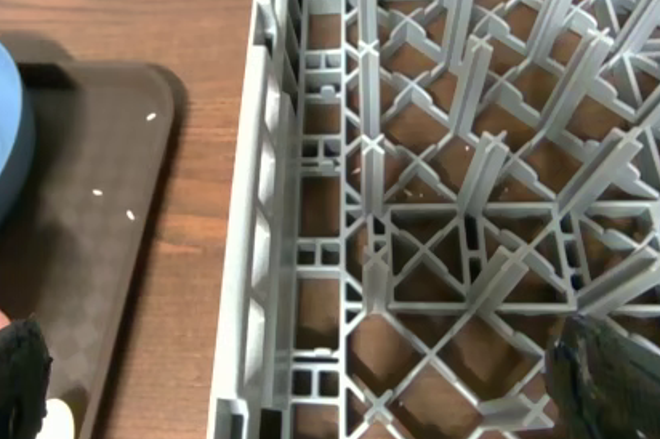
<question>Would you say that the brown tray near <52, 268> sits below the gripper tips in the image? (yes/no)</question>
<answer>No.</answer>
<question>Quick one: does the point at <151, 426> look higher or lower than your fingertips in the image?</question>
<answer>In the image, the point at <151, 426> appears lower than the fingertips.</answer>
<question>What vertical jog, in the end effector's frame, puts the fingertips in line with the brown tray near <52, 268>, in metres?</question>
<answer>The up/down move of the end effector in its own frame that lines it up with the brown tray near <52, 268> is 0.12 m down.</answer>
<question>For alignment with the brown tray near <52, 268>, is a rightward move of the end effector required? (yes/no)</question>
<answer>no</answer>
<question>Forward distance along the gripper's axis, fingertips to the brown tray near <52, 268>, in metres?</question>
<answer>Only counting the approach direction, the brown tray near <52, 268> is forward of the fingertip plane by 0.20 m.</answer>
